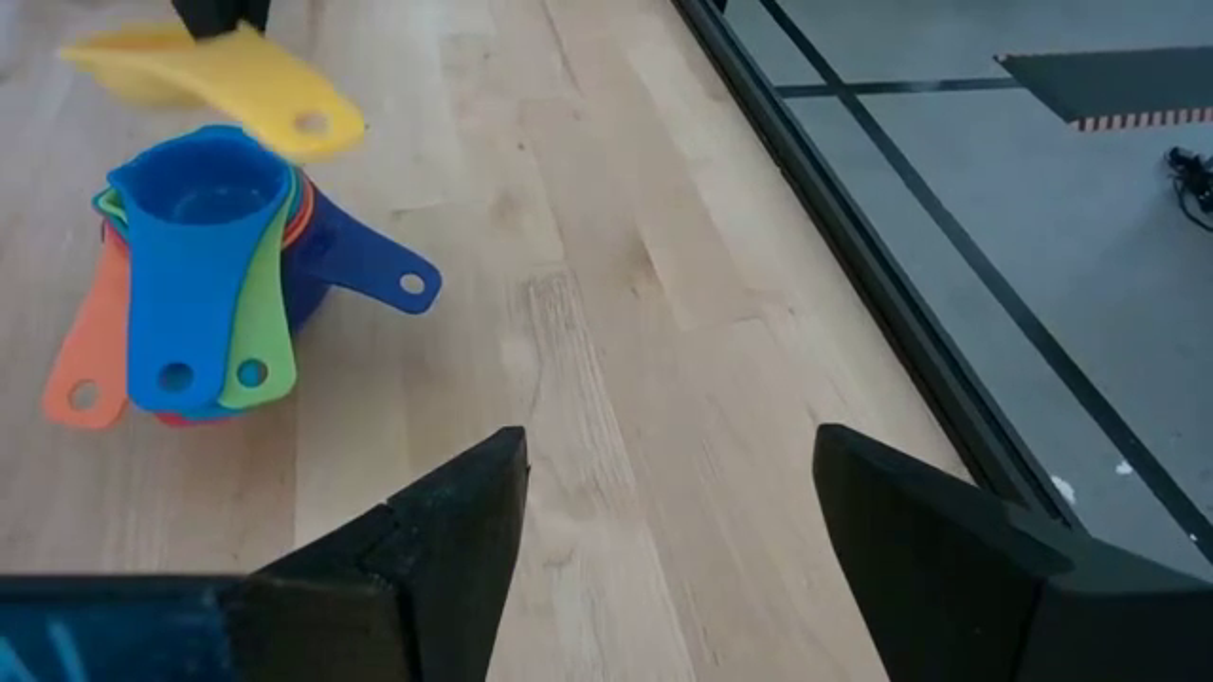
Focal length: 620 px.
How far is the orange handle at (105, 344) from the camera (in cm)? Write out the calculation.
Actual size ≈ 5.3 cm
Opposite edges: (74, 424), (130, 284)
Size in the image = sqrt((130 - 74)^2 + (424 - 284)^2) = 151 px
Depth = focal length * actual size / size in the image = 620 * 5.3 / 151 = 21.8 cm
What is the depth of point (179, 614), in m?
0.036
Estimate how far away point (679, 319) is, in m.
0.327
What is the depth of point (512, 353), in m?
0.304
